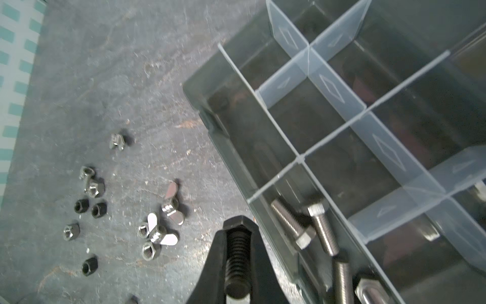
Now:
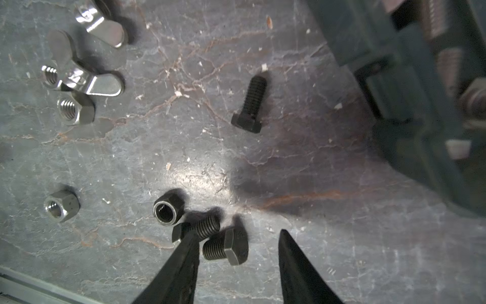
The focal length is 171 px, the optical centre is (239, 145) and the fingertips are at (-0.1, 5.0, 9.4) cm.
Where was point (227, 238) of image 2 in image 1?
out of view
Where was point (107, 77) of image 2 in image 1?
[171, 235]
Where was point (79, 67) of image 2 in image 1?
[158, 231]
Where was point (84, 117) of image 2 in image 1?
[155, 256]
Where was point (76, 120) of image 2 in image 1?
[151, 258]
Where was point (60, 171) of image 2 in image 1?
[132, 284]
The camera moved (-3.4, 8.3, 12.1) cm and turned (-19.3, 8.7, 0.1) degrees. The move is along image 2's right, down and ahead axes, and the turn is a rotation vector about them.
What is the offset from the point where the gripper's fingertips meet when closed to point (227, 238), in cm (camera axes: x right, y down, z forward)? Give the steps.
Same point in image 1: out of view, so can't triangulate
Depth ≈ 12.1 cm
Right of the camera ≈ -0.8 cm
Down from the camera ≈ 6.2 cm
Offset = (right, down, depth) - fingertips = (-0.8, 6.2, 12.1) - (-0.1, 5.0, 9.4) = (-0.7, 1.2, 2.7) cm
Between the fingers? no
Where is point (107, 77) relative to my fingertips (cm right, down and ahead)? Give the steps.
Same point in image 1: (171, 235)
Lens distortion: small, but non-square pixels can throw off triangulation
Depth ≈ 12.7 cm
Right of the camera ≈ -9.8 cm
Down from the camera ≈ -4.8 cm
Offset = (right, down, depth) - fingertips = (-9.8, -4.8, 12.7) - (-0.1, 5.0, 9.4) = (-9.7, -9.8, 3.3) cm
Between the fingers? no
